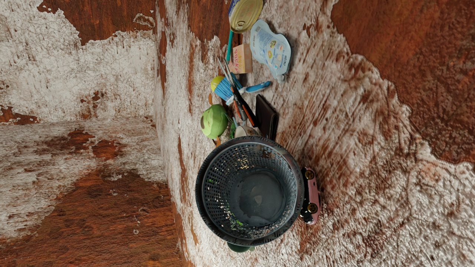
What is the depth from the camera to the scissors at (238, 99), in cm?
96.4
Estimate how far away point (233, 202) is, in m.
1.071
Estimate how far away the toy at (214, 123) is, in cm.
128.0
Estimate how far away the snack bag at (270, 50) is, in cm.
83.2
